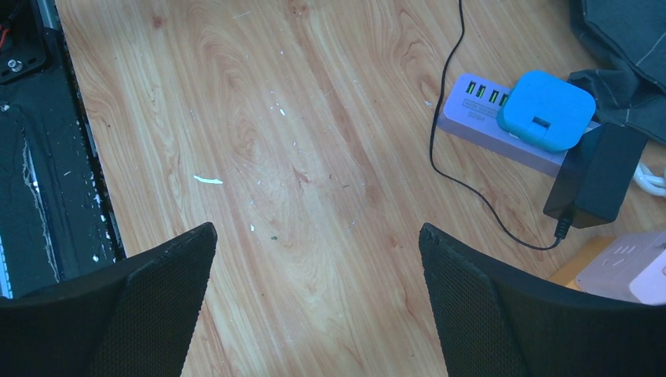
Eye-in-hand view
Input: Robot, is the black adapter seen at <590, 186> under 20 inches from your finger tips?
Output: yep
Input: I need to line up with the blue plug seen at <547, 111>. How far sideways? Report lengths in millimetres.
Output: 188 millimetres to the right
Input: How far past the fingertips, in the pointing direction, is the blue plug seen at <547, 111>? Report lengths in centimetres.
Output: 14.9 centimetres
